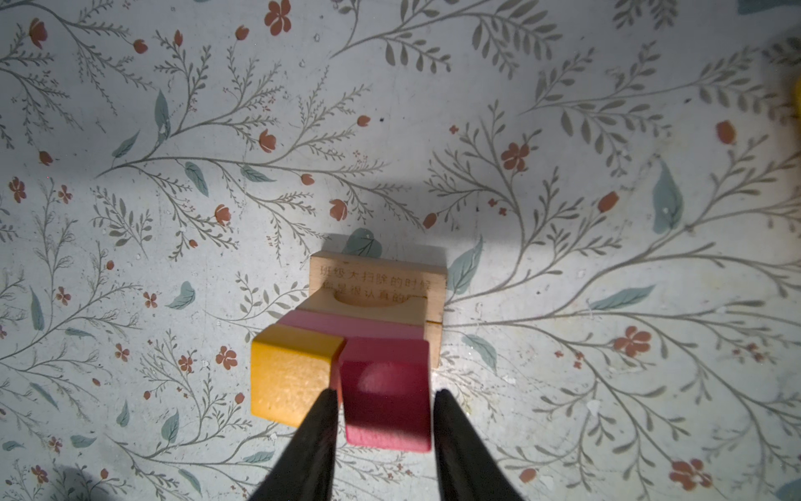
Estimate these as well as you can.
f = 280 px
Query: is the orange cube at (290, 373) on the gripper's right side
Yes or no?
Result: No
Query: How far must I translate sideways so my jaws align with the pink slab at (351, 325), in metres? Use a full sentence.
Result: In the left-right direction, the pink slab at (351, 325) is displaced from the claw by 0.013 metres left.
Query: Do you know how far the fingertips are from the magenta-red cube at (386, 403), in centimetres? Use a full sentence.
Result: The distance separating the magenta-red cube at (386, 403) from the fingertips is 0.8 centimetres.
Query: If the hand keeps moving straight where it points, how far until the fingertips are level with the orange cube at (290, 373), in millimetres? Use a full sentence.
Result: Depth-wise, along the approach, the orange cube at (290, 373) lies in front of the fingers by 7 millimetres.
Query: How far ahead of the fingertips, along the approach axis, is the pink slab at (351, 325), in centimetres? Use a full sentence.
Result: Measured along the approach axis, the fingertips are short of the pink slab at (351, 325) by 2.6 centimetres.
